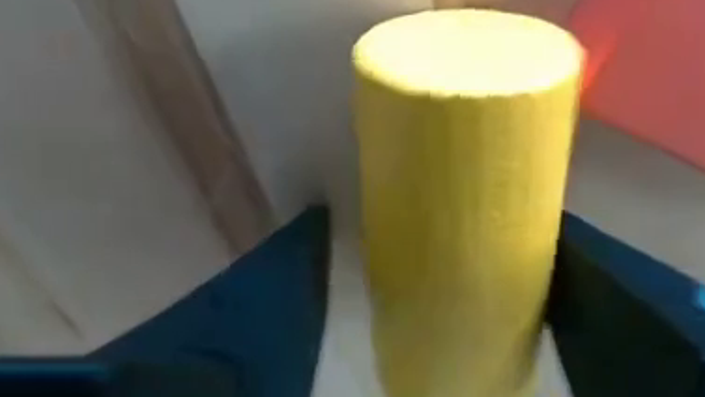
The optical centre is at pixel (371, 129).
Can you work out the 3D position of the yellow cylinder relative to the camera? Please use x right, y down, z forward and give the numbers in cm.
(1.0, 0.4, 7.2)

